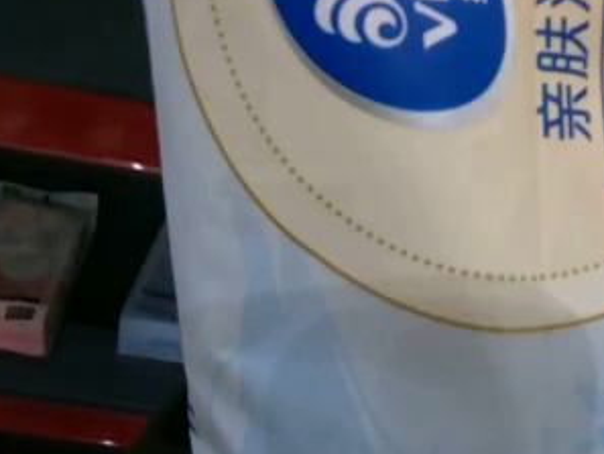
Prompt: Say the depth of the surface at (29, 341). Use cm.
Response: 71.9 centimetres

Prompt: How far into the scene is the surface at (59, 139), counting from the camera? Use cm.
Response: 38.6 centimetres

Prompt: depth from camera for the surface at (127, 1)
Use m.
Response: 0.441 metres

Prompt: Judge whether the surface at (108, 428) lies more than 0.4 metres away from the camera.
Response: yes

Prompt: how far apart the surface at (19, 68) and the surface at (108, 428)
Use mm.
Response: 436 millimetres

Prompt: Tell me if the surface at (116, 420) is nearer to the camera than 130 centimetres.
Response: yes

